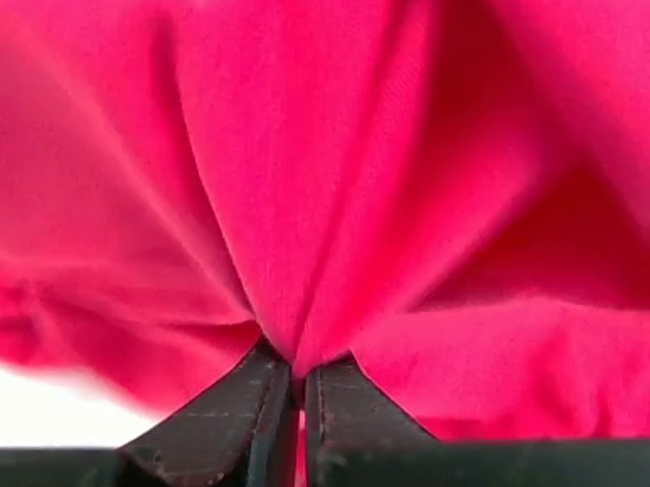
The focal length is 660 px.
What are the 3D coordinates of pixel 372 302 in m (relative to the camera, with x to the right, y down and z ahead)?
(0.010, 0.012, 0.132)

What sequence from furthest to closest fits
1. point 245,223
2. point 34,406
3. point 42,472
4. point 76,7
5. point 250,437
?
1. point 34,406
2. point 76,7
3. point 245,223
4. point 250,437
5. point 42,472

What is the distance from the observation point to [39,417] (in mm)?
266

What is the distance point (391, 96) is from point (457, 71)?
0.056 feet

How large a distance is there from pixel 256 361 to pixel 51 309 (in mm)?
165

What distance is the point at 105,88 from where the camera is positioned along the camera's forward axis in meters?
0.164

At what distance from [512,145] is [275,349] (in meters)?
0.074

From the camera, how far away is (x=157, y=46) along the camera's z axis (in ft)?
0.521

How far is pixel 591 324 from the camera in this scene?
26.7cm

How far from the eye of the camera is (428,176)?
0.148m

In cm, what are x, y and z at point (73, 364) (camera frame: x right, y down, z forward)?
(-10.0, 4.9, 26.2)

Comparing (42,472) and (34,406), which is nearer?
(42,472)

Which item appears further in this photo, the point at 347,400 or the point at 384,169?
the point at 384,169

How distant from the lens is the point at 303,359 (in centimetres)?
11.7

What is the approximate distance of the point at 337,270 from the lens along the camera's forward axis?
129 millimetres

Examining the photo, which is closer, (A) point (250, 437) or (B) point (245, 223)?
(A) point (250, 437)

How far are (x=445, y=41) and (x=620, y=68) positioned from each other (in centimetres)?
3.7

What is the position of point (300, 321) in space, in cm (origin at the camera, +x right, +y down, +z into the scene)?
(-0.4, 1.4, 12.3)

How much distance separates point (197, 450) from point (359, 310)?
58 mm

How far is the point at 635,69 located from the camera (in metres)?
0.140

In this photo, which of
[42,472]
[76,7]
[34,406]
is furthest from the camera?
[34,406]

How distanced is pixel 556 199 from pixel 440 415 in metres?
0.115

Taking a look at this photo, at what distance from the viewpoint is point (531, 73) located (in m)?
0.144
